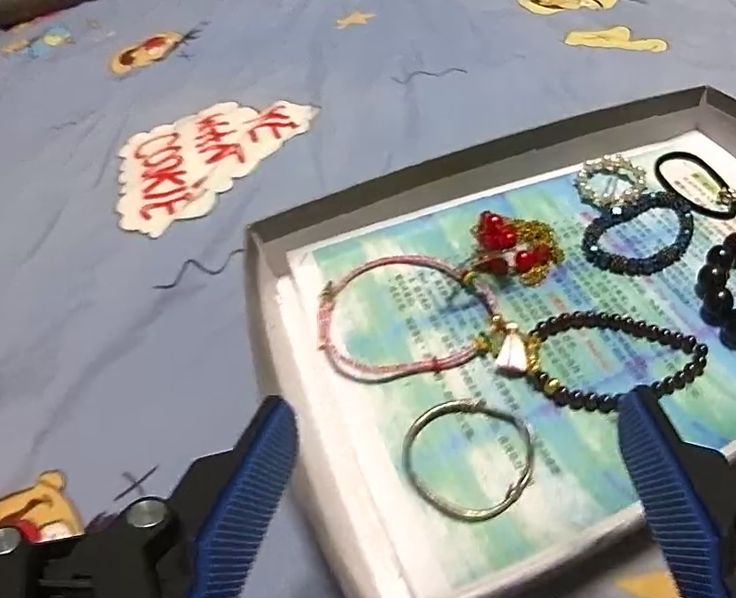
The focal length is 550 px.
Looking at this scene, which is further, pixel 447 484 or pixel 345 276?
pixel 345 276

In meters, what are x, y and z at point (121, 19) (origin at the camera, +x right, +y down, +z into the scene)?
(-0.385, -0.400, 0.678)

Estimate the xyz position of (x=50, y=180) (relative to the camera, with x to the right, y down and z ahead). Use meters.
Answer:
(-0.256, -0.087, 0.373)

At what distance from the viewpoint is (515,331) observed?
0.215 meters

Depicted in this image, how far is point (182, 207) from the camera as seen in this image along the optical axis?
319 mm

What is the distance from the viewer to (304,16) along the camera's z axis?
563 mm

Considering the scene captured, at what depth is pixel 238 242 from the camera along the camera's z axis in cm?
29.1

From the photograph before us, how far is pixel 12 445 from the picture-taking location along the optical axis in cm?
21.7

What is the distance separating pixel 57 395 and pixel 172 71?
0.378 m

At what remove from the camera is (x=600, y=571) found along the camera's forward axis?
0.148 metres

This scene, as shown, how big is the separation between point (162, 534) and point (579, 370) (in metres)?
0.174

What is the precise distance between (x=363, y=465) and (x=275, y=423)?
0.097 meters

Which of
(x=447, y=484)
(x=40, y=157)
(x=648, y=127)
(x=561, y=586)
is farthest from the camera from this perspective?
(x=40, y=157)

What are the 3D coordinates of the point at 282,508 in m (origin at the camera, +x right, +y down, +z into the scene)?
(-0.033, 0.076, 0.187)

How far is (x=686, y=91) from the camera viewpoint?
0.912 ft

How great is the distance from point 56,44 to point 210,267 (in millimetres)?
626

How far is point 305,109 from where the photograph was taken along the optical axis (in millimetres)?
389

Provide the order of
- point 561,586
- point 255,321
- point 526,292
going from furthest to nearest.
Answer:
point 526,292 > point 255,321 > point 561,586

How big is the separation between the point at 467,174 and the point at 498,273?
6.0 cm

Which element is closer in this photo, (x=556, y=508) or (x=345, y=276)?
(x=556, y=508)

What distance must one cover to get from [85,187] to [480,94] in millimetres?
299

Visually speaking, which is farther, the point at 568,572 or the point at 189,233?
the point at 189,233

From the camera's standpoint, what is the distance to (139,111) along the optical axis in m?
0.437
